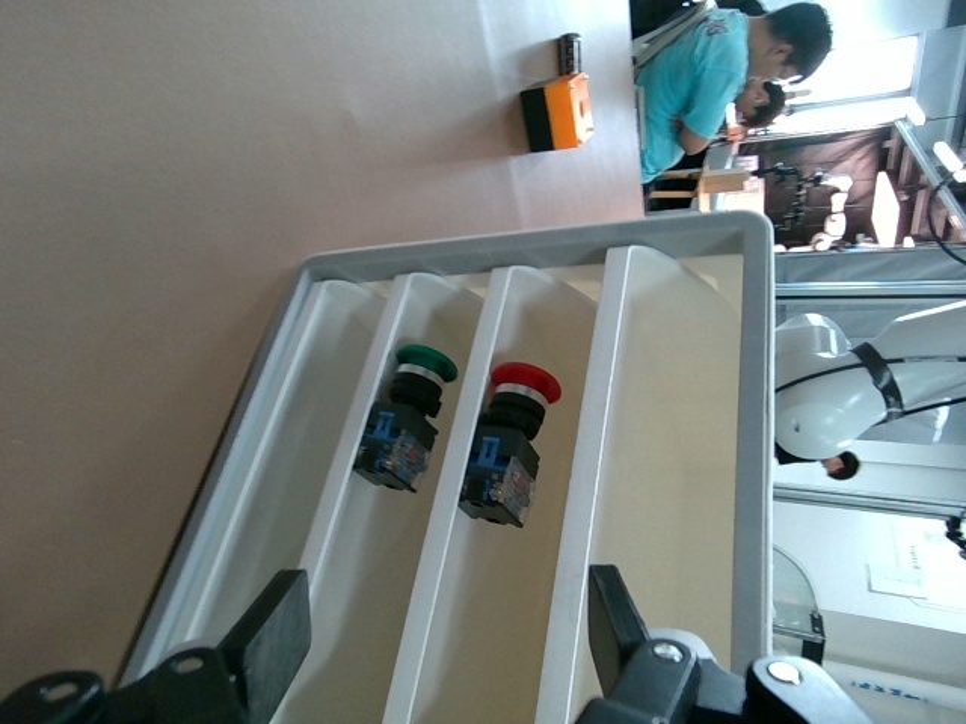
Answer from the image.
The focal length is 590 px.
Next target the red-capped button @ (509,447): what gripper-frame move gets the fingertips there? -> About 2.1 cm right, 1.4 cm up and 11.9 cm forward.
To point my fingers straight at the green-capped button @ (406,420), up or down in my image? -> It's up.
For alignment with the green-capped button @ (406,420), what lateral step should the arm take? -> Best guess: 3.3 cm left.
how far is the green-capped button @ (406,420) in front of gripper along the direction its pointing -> Approx. 15.2 cm.
